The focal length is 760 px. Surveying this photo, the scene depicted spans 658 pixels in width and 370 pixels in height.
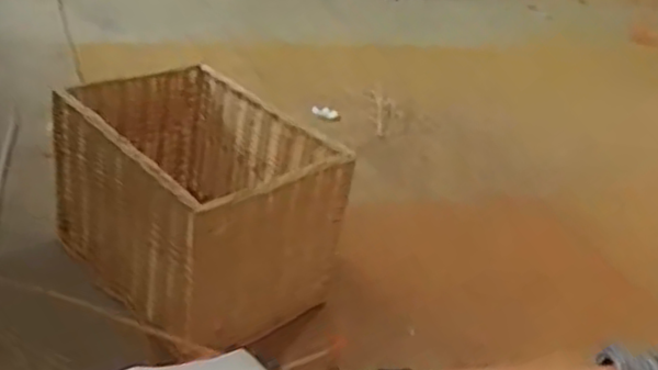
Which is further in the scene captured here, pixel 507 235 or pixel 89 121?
pixel 507 235

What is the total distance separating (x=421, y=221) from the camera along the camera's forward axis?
2.09 m

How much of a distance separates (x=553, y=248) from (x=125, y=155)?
127.7 cm

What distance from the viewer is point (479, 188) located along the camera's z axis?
2.13 m

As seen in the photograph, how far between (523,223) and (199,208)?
3.899 ft

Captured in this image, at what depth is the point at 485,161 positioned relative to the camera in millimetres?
2157

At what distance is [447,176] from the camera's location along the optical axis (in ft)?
7.01

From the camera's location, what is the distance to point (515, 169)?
2143 mm

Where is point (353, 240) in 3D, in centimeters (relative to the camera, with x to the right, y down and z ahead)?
(6.7, 15.2, 207.3)

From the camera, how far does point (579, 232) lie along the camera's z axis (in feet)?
6.94

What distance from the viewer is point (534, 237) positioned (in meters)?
2.09

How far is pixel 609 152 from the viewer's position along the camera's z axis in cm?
213.4

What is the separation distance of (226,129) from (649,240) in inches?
49.74

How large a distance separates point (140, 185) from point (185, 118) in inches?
13.80

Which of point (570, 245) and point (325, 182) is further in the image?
point (570, 245)

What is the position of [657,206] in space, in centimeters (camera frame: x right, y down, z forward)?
(92.8, 6.2, 214.1)

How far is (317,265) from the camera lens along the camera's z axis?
147.1 centimetres

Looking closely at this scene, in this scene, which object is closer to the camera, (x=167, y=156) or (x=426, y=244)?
(x=167, y=156)

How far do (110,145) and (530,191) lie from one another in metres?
1.26

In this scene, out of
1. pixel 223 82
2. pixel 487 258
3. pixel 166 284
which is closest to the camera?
pixel 166 284

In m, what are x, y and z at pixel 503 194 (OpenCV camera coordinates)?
(0.487, 0.027, 2.115)

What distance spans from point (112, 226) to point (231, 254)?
22.1 centimetres

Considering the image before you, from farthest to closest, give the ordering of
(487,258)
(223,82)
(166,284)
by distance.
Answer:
(487,258)
(223,82)
(166,284)
